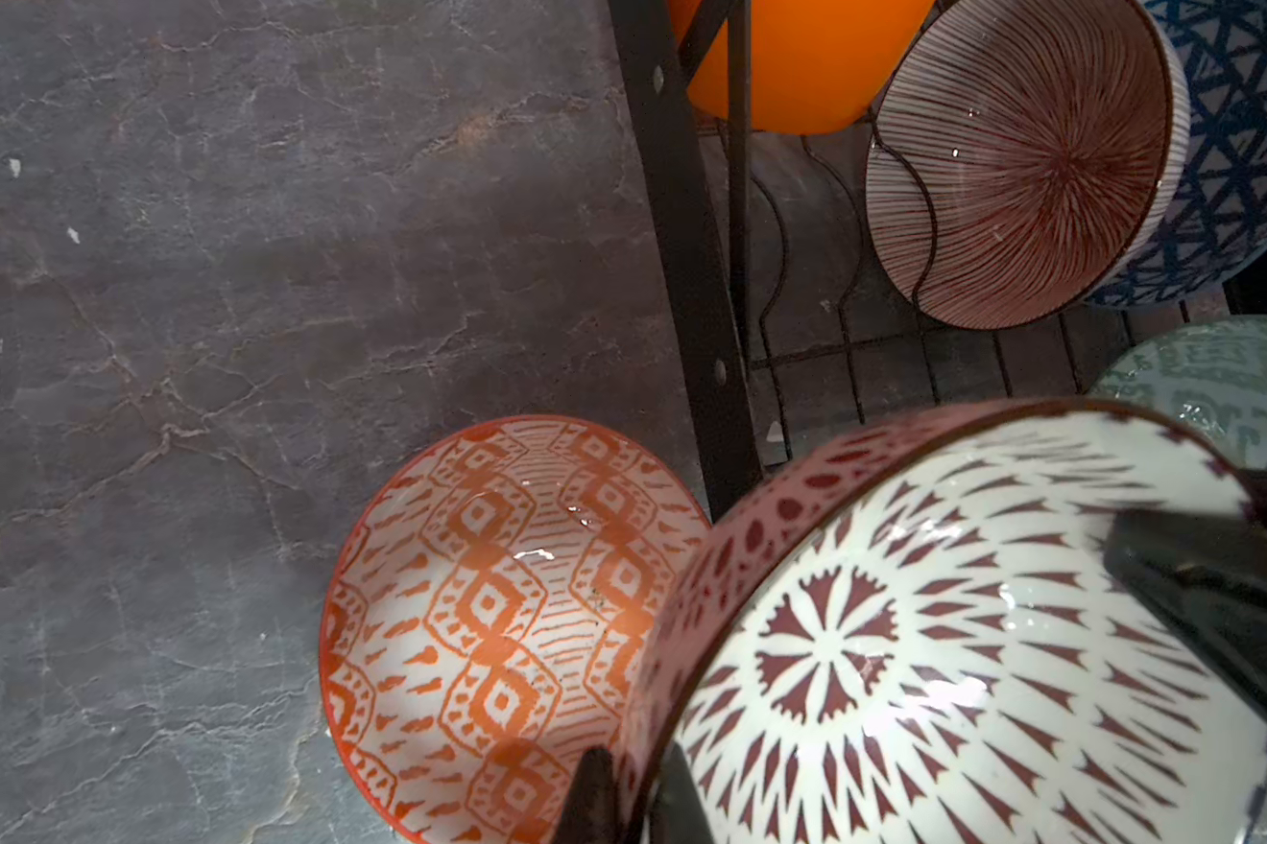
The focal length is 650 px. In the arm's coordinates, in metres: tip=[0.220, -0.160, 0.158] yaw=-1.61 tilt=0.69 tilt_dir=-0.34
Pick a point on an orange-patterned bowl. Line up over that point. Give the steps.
Orange-patterned bowl: pixel (493, 638)
Spot straight below the gripper: (631, 777)
Offset right in the image ≈ -0.015 m
Offset up in the image ≈ 0.001 m
Image right, in the arm's axes = (cos(yaw), sin(yaw)) = (cos(-1.61), sin(-1.61)) = (-0.039, -0.999)
Image up, in the arm's axes = (-sin(yaw), cos(yaw)) = (0.999, -0.039)
Move = offset right × image right + offset up × image up = -0.015 × (-0.039, -0.999) + 0.001 × (0.999, -0.039) = (0.002, 0.015) m
Target = tip + move = (0.220, -0.160) + (0.002, 0.015) = (0.222, -0.145) m
Length of the move = √(0.002² + 0.015²) = 0.015 m
Lined up before the move (within 0.02 m)? 0.015 < 0.02, so yes
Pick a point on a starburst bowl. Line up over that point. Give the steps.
Starburst bowl: pixel (936, 716)
Spot straight below the gripper: (631, 777)
Offset right in the image ≈ 0.075 m
Offset up in the image ≈ -0.003 m
Image right, in the arm's axes = (cos(yaw), sin(yaw)) = (cos(-1.61), sin(-1.61)) = (-0.039, -0.999)
Image up, in the arm's axes = (-sin(yaw), cos(yaw)) = (0.999, -0.039)
Move = offset right × image right + offset up × image up = 0.075 × (-0.039, -0.999) + (-0.003) × (0.999, -0.039) = (-0.006, -0.075) m
Target = tip + move = (0.220, -0.160) + (-0.006, -0.075) = (0.214, -0.235) m
Length of the move = √((-0.006)² + (-0.075)²) = 0.075 m
Lined up before the move (within 0.02 m)? 0.075 ≥ 0.02, so no
